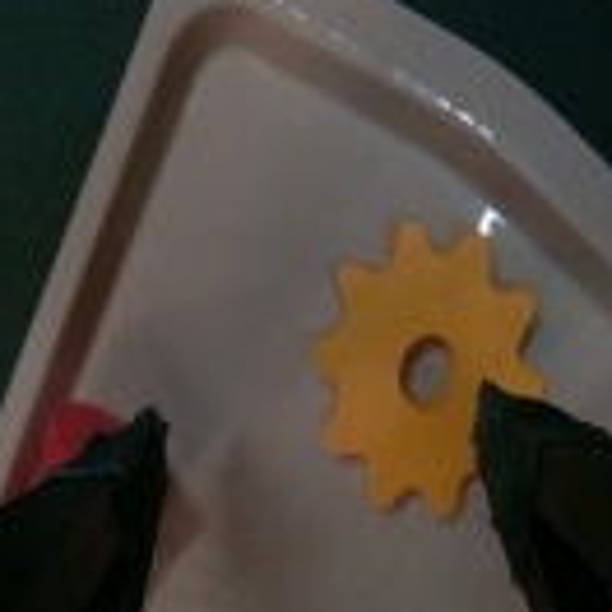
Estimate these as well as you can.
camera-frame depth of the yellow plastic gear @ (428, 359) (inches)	7
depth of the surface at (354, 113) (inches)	6
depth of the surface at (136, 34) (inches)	6
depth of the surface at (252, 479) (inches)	7
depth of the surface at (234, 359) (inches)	7
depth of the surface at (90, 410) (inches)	7
